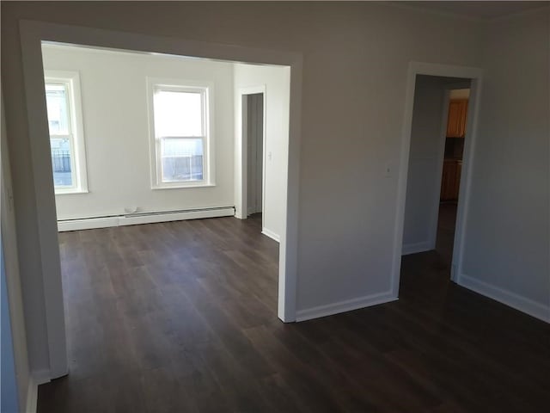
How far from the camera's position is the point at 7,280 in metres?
1.86

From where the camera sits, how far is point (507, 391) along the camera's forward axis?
2.48 m

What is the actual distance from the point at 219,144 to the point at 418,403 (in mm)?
5092

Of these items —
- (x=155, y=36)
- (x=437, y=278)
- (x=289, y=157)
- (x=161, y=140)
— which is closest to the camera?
(x=155, y=36)

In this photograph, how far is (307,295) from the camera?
332cm

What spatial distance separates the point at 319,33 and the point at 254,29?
20.3 inches

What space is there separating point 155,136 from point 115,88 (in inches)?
33.6

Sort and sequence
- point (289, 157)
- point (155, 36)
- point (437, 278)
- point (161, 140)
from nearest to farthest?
point (155, 36)
point (289, 157)
point (437, 278)
point (161, 140)

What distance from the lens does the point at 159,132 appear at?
6.20 m

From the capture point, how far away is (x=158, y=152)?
625 centimetres

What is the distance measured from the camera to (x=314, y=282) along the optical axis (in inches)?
131

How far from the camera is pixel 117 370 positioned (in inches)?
103

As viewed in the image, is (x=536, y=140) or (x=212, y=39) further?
(x=536, y=140)

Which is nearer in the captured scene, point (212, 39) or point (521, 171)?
point (212, 39)

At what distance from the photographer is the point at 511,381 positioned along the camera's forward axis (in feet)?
8.46

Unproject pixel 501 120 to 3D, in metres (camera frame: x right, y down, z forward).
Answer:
(2.03, -0.77, 3.62)

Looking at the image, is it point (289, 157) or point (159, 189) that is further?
point (159, 189)

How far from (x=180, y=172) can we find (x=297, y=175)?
388 cm

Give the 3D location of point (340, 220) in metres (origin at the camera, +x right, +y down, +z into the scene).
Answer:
(0.55, 0.12, 3.35)

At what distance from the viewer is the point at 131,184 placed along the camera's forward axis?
611cm

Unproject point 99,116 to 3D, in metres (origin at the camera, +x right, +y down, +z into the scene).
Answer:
(-2.51, -1.28, 5.75)

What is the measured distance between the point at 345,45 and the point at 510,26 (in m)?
1.56

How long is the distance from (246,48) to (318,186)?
115cm
